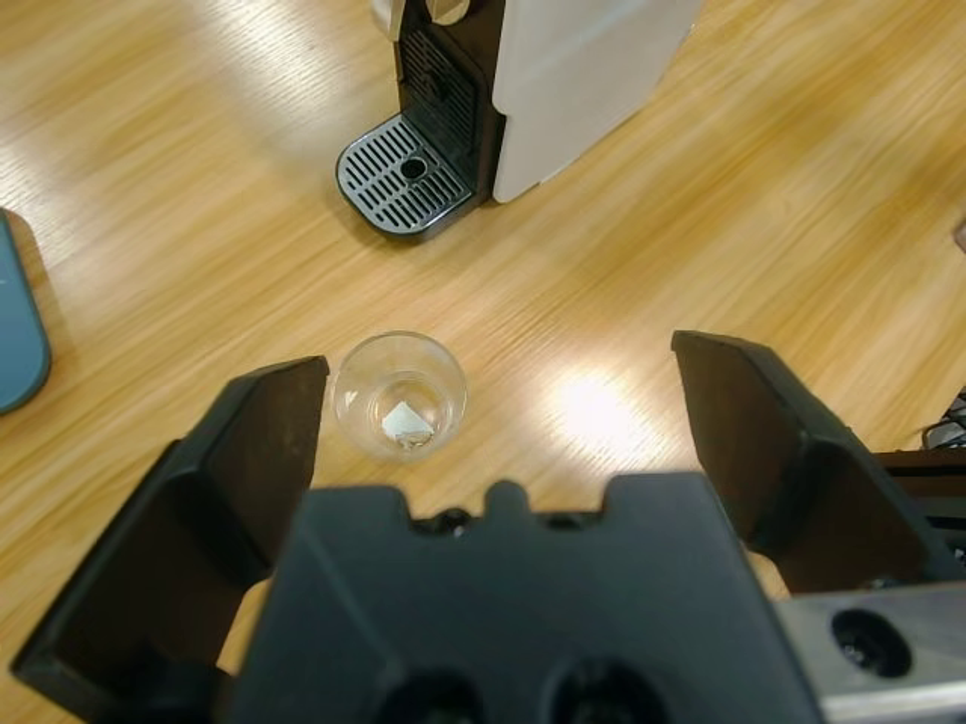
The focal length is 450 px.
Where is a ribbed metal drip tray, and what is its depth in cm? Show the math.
Location: (394, 177)
Opposite edges: (360, 139), (435, 222)
Span in pixels = √((435 − 360)² + (222 − 139)²) = 112 px
Real span ≈ 8.2 cm
Depth = focal length × real span ÷ span in pixels = 450 × 8.2 ÷ 112 = 32.9 cm
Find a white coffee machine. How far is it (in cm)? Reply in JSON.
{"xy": [510, 83], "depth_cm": 23.5}
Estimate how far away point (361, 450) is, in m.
0.31
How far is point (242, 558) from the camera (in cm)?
8.7
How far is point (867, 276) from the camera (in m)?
0.40
